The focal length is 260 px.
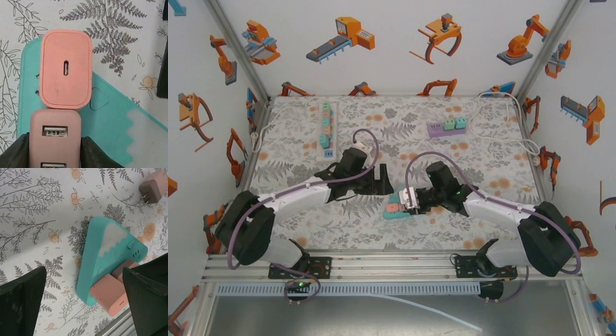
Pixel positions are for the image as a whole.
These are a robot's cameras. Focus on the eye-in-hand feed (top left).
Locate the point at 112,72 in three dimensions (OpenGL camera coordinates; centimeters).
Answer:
(2.4, 1.0, -23.3)

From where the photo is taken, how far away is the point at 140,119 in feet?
0.619

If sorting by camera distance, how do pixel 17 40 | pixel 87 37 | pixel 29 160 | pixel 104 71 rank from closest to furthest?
pixel 29 160, pixel 87 37, pixel 17 40, pixel 104 71

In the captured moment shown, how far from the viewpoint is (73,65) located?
0.139m

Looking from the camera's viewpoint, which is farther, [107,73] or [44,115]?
[107,73]

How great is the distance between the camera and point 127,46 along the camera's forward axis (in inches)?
9.57

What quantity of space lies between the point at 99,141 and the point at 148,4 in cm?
14.8

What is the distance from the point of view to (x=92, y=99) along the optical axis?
181 mm

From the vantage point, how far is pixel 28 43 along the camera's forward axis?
206mm

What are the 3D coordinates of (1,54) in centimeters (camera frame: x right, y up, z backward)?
(-6.5, 2.3, -20.3)

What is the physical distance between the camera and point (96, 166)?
96mm

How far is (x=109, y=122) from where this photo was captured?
18.1 cm

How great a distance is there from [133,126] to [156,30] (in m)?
0.111

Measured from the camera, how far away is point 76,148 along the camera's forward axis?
0.420ft

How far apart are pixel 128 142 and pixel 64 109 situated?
0.071 metres

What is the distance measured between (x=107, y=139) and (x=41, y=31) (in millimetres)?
103

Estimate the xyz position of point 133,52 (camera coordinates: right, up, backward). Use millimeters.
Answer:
(44, 28, -244)

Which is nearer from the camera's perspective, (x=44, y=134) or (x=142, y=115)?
(x=44, y=134)

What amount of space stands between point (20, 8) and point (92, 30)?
0.206ft

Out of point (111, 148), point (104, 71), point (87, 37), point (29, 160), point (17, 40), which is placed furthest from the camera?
point (104, 71)

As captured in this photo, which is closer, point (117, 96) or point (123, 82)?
point (117, 96)

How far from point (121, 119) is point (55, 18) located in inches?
4.05

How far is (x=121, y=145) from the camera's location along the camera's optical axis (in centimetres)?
18.2
